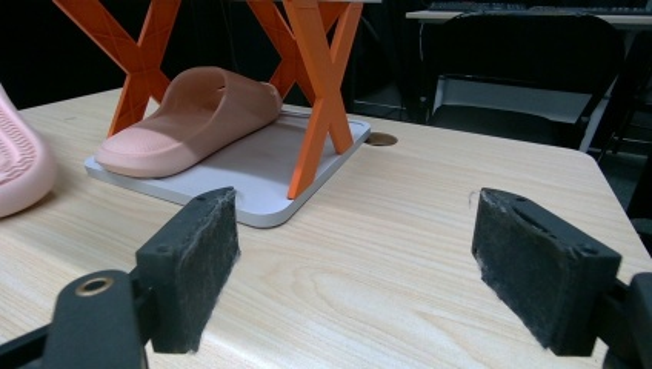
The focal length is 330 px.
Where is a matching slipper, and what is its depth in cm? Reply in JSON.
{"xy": [191, 108], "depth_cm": 41.1}
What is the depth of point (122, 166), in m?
0.30
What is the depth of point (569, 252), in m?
0.06
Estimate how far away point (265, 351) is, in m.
0.17
